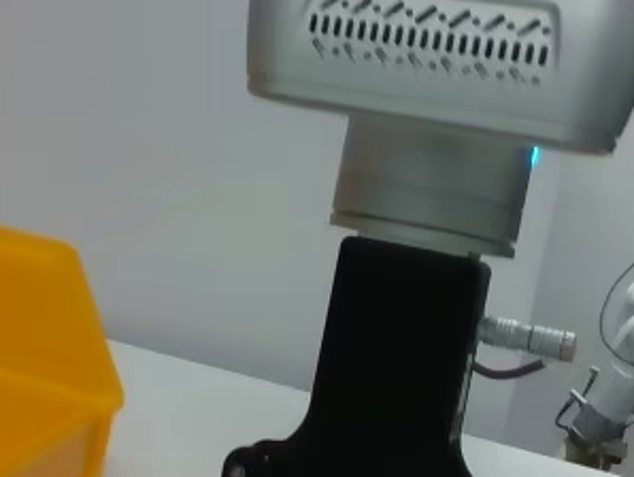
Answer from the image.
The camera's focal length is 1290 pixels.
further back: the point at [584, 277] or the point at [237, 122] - the point at [584, 277]
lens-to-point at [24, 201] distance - 89.5 centimetres
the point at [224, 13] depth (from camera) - 85.6 centimetres
